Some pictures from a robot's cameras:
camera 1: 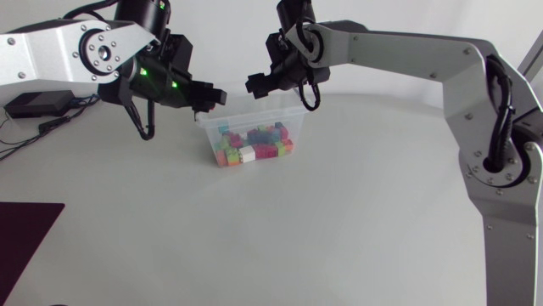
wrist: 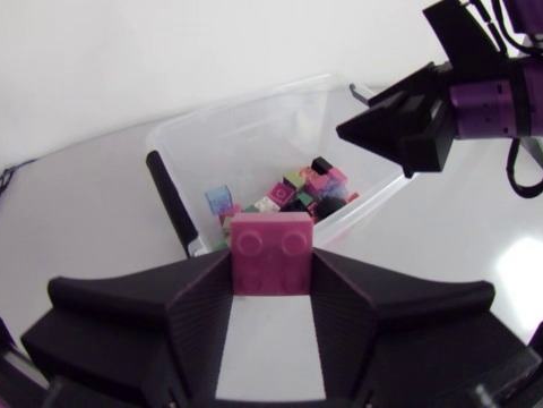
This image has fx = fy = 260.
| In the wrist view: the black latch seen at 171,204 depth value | 0.186 m |
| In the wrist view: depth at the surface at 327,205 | 0.371 m |
